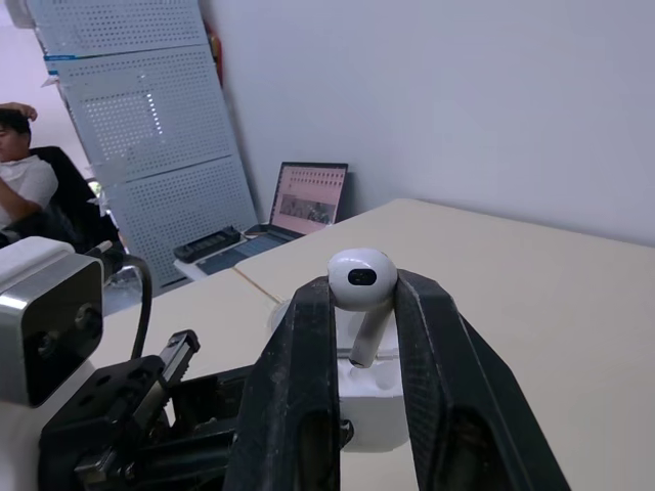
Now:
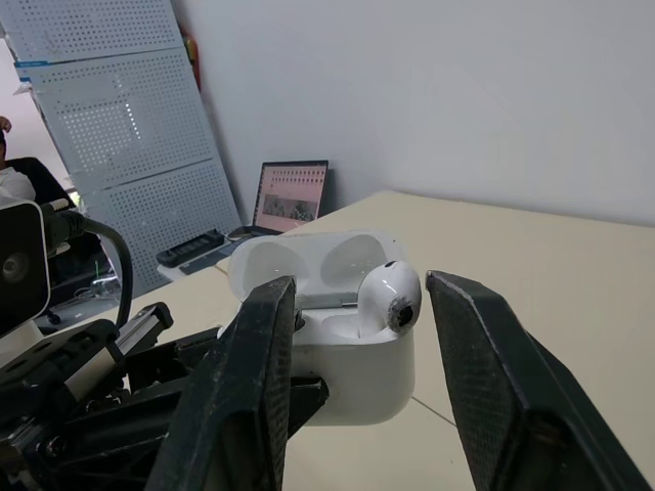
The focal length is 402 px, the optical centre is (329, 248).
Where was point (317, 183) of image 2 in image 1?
[336, 186]
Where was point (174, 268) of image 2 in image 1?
[191, 264]
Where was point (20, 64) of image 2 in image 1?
[49, 58]
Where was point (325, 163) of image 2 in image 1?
[345, 166]
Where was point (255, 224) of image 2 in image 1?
[272, 223]
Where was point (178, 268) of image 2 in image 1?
[195, 264]
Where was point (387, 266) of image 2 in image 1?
moved
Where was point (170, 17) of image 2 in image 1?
[196, 14]
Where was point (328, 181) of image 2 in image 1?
[346, 184]
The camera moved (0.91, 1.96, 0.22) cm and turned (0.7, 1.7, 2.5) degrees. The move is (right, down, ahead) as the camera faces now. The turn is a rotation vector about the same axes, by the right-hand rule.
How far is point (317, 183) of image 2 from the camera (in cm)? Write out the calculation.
Same point in image 1: (336, 186)
Lens distortion: small
With the camera's turn undone = (336, 186) rotated by (-0.7, -1.7, -2.5) degrees = (321, 191)
Shift in y = 191 - 183 = 8 px, too small to triangulate
Estimated depth: about 104.9 cm
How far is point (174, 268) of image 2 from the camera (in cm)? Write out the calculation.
Same point in image 1: (191, 264)
Lens distortion: small
With the camera's turn undone = (191, 264) rotated by (-0.7, -1.7, -2.5) degrees = (178, 275)
Shift in y = 275 - 268 = 7 px, too small to triangulate
Estimated depth: about 104.9 cm
